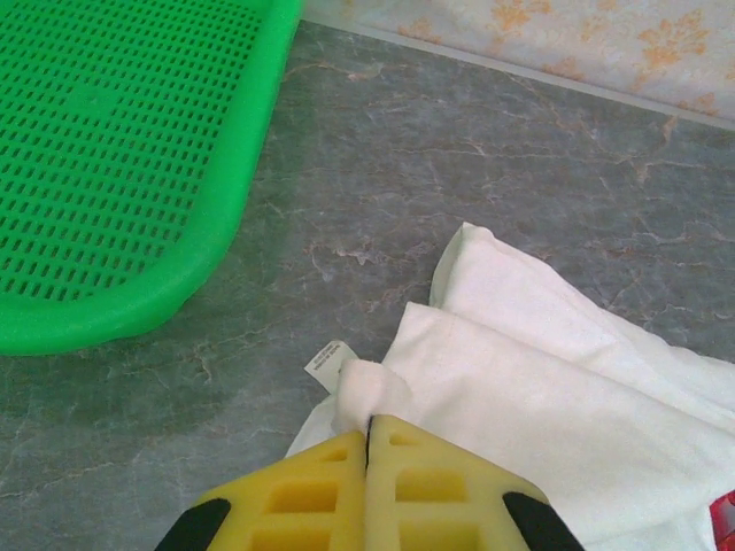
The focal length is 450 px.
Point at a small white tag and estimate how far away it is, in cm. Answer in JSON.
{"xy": [330, 359], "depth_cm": 24.8}
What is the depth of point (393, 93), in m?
0.355
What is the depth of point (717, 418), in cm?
22.9
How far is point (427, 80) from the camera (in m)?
0.369
